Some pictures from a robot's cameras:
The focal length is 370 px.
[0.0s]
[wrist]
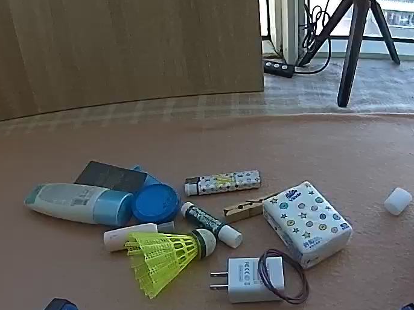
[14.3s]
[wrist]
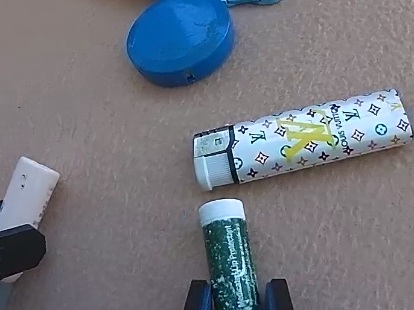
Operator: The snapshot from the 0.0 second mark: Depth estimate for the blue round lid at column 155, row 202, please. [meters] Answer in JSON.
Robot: {"value_m": 0.373}
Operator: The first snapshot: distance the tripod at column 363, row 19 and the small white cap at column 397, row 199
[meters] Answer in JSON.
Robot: {"value_m": 0.263}
